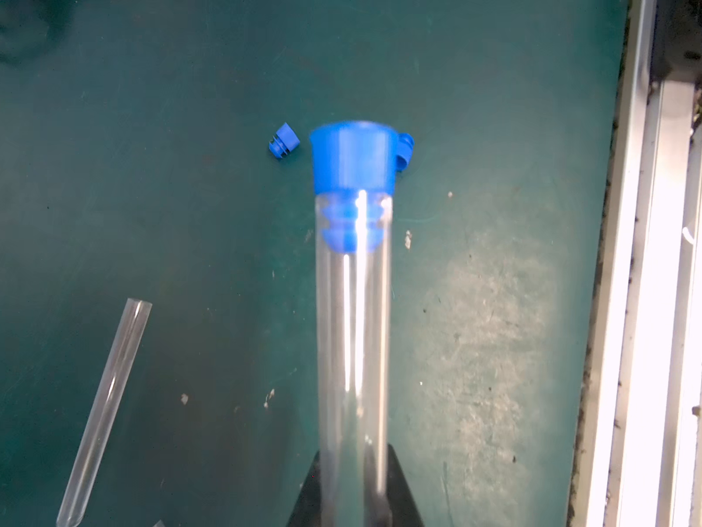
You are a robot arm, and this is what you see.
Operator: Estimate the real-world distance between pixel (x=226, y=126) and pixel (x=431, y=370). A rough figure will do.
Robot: Approximately 223 mm.
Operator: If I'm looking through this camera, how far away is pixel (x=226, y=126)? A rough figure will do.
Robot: Approximately 231 mm.
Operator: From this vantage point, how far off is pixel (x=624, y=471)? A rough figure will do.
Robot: Approximately 175 mm.
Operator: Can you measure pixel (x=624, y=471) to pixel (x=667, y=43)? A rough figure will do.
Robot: Approximately 264 mm.
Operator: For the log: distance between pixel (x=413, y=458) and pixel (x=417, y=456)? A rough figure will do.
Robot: Approximately 3 mm.
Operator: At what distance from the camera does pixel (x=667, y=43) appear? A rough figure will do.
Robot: Approximately 210 mm.
